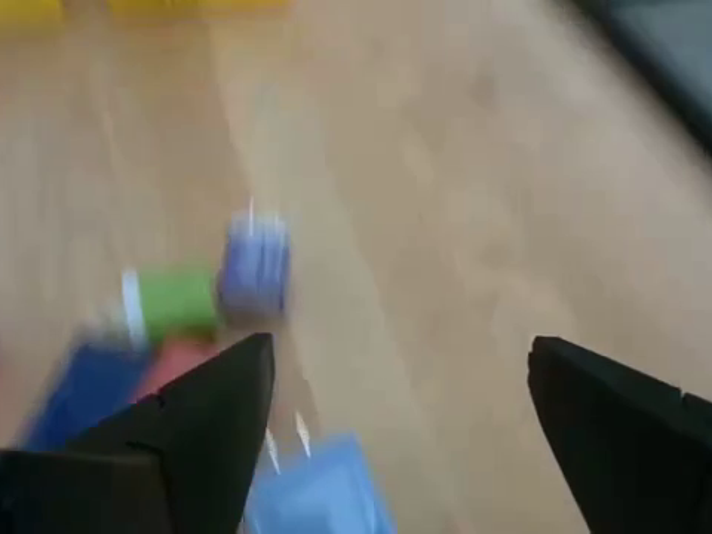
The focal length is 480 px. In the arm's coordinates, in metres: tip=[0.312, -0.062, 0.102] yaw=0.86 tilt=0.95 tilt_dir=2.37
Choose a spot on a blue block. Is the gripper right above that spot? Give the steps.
Blue block: at (318, 499)
Where the gripper would land: (357, 456)
Gap right in the picture ≈ -0.015 m
Gap up in the picture ≈ -0.021 m
Picture right, in the arm's axes = (cos(yaw), sin(yaw)) = (cos(0.86), sin(0.86)) = (0.652, 0.758)
Picture up, in the arm's axes = (-sin(yaw), cos(yaw)) = (-0.758, 0.652)
Move = gap right · picture right + gap up · picture up = -0.015 · (0.652, 0.758) + (-0.021) · (-0.758, 0.652) = (0.006, -0.025) m
Goal = tip + move = (0.312, -0.062) + (0.006, -0.025) = (0.318, -0.087) m
Distance to move = √(0.006² + (-0.025)²) = 0.026 m
Lined up (within 0.02 m)? 0.026 ≥ 0.02, so no
